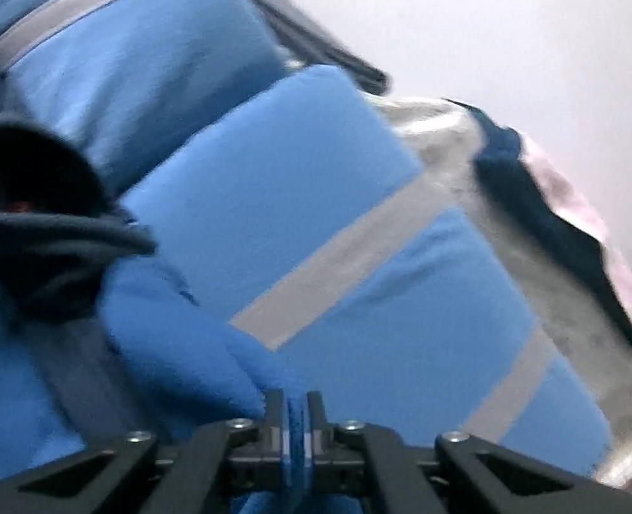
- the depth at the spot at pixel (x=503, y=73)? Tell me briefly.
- That's 29.7 inches.
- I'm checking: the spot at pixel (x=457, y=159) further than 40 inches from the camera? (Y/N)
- N
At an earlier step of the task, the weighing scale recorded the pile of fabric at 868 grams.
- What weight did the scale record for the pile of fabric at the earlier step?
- The scale recorded a weight of 868 grams.
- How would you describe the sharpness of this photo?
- Slightly soft and blurry
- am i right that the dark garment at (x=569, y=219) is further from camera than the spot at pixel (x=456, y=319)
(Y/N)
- Y
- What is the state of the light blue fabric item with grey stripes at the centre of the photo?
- Folded and lying flat
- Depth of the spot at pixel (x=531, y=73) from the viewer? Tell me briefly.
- About 29.5 inches.
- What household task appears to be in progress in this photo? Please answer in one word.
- Folding
